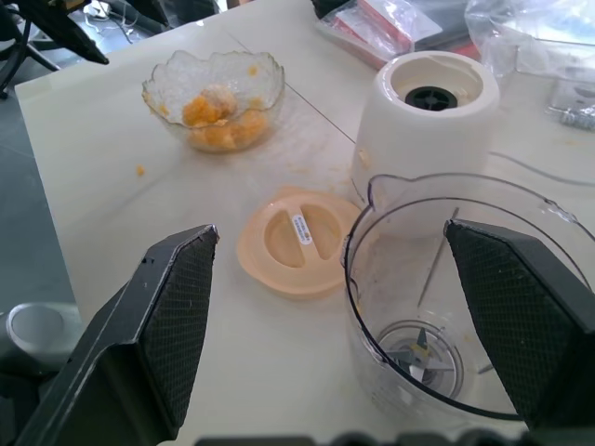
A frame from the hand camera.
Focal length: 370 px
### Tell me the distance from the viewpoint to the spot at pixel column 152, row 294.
64 mm

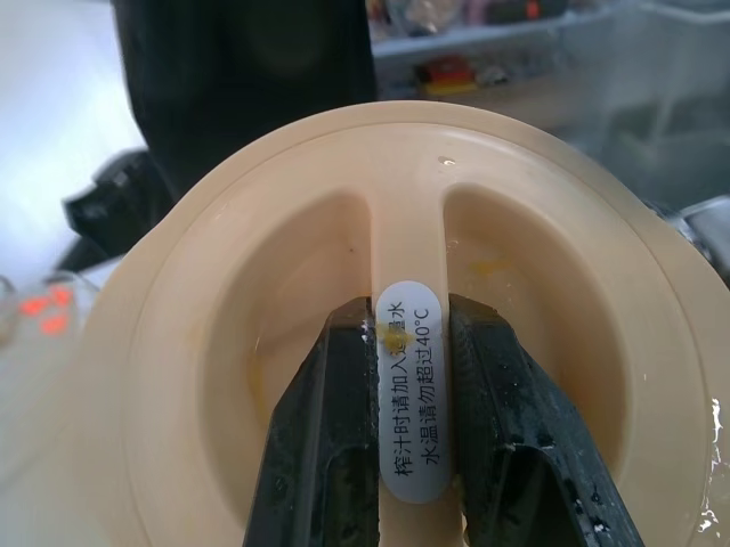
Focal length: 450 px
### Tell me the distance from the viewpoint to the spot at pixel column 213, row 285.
97 mm

